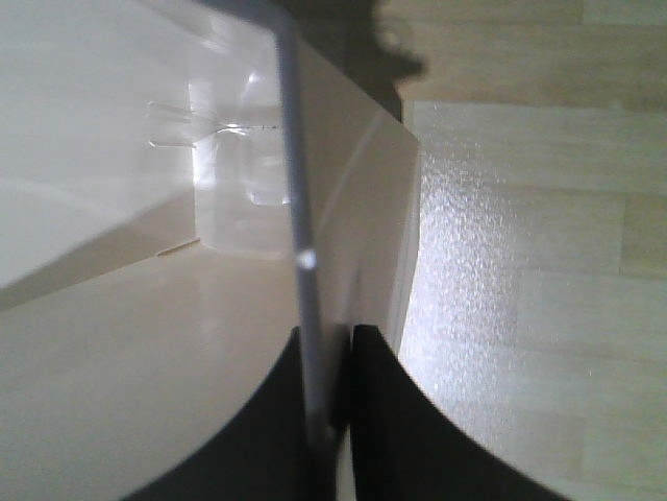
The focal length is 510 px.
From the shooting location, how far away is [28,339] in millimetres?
320

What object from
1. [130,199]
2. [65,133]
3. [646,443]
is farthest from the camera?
[646,443]

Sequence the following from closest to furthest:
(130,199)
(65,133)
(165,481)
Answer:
(165,481), (65,133), (130,199)

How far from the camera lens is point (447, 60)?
2.579ft

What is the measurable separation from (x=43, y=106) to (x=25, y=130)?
0.064 ft

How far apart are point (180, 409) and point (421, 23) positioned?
0.706m

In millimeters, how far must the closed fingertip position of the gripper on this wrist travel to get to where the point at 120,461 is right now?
144

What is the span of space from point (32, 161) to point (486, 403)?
0.682m

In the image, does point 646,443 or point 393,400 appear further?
point 646,443

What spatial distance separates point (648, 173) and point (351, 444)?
0.811 meters

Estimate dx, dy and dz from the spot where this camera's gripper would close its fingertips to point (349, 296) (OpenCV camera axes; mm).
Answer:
(3, -15, 0)

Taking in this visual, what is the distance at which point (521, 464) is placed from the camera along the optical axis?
2.501 ft

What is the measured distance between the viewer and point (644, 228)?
2.473ft

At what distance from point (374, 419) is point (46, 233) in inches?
13.97

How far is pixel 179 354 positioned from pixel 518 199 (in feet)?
1.991

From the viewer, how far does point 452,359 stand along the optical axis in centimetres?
78.7

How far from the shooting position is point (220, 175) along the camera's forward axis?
1.762 ft

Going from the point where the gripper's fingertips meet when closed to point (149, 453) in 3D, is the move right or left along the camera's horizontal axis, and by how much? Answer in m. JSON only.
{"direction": "left", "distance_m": 0.079}

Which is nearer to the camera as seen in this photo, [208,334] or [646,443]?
[208,334]

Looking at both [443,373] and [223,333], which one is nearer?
[223,333]

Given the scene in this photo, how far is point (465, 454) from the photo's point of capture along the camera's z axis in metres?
0.067

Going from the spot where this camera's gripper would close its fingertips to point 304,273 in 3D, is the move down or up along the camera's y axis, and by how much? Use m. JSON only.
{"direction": "up", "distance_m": 0.024}

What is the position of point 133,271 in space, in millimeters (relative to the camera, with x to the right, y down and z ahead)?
(-173, 32, 443)

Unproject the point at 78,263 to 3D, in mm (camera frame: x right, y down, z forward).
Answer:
(-205, 23, 411)

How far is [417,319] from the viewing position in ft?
2.606

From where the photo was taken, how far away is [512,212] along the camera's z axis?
77.4cm

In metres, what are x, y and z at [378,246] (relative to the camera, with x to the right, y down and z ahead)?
(0.015, 0.004, 0.175)
